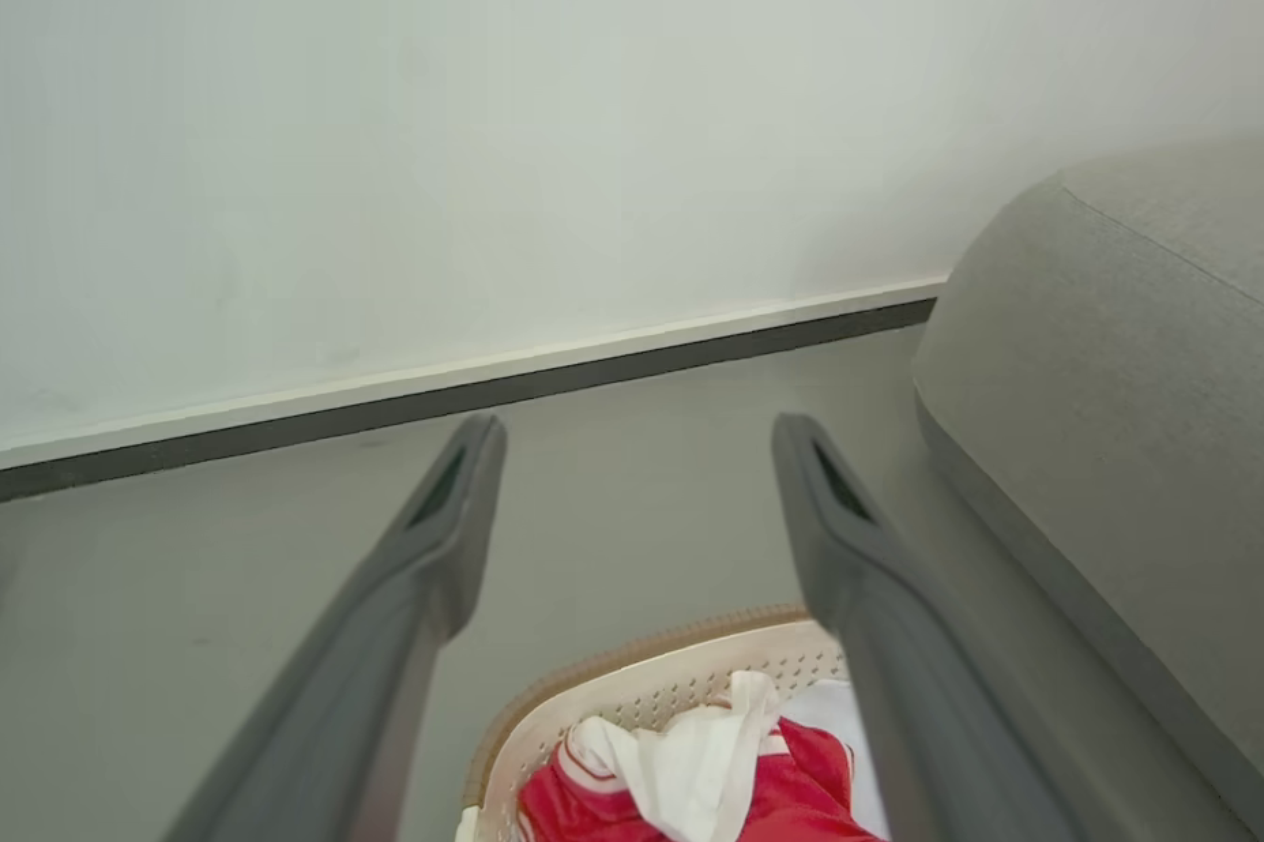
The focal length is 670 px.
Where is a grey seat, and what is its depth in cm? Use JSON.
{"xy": [1204, 354], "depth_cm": 39.6}
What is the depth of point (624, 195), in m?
0.665
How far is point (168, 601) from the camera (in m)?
0.578
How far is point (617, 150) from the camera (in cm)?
63.2
